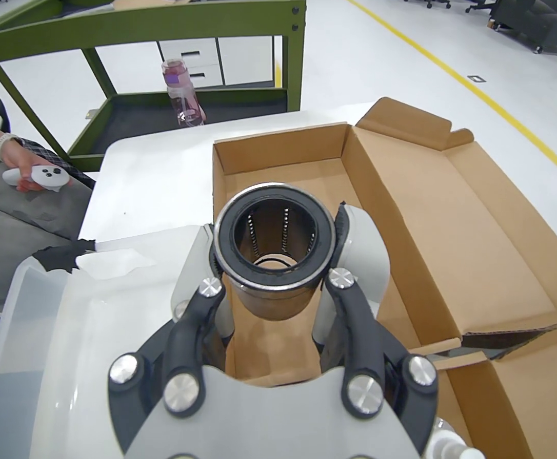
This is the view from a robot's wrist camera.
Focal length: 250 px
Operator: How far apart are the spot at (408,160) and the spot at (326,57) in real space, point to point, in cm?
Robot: 218.2 cm
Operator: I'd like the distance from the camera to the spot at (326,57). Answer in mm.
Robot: 2034 mm
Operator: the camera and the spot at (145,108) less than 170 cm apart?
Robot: yes
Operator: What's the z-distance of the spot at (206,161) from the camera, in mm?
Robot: 447 mm
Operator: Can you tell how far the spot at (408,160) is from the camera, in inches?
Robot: 14.2 in
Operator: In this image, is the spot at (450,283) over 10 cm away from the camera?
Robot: yes
